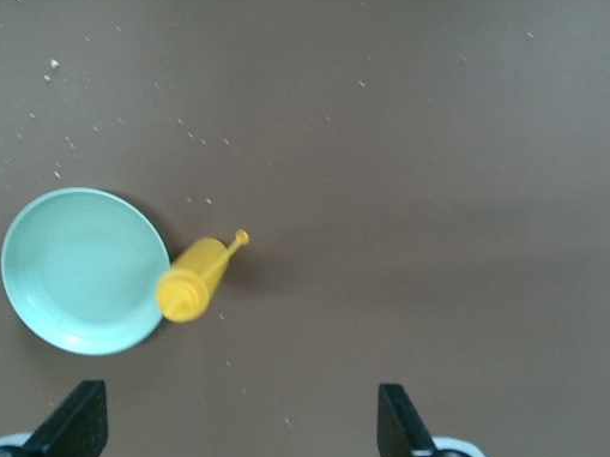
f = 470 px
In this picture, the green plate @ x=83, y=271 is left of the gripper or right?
Left.
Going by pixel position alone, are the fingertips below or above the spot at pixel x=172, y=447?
Above.
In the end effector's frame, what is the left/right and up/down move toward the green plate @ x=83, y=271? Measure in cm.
Left: 21.8 centimeters; down: 4.1 centimeters.
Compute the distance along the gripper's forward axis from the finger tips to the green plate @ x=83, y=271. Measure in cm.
38.9 centimeters.
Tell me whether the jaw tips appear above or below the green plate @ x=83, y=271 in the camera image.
Below.
